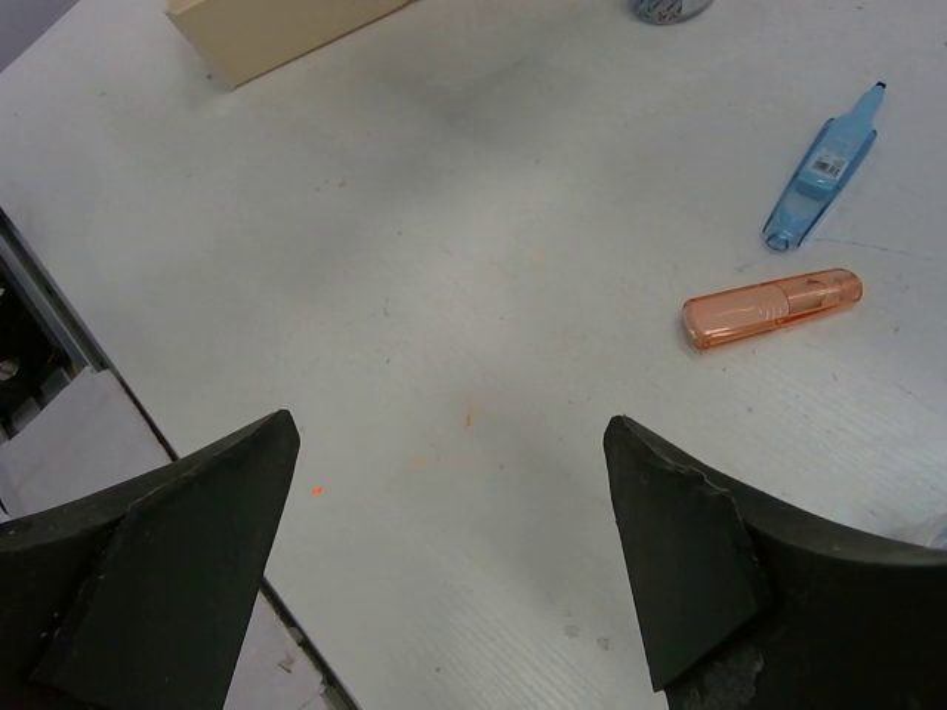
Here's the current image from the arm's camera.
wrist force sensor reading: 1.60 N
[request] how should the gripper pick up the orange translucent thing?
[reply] line the jaws up across its narrow width and squeeze gently around the middle so it doesn't roll or slip.
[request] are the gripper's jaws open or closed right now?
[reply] they're open, with a wide empty gap between them.
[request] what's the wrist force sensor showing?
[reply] the wrist force sensor is showing 1.60 N.
[request] What size is the orange marker @ 774,308 along its longest edge? Roughly is fine.
[reply] Estimated 9 centimetres.
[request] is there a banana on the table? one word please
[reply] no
[request] Find the distance between the orange marker @ 774,308 and the camera. Roughly is fine.
[reply] I'd estimate 29 centimetres.
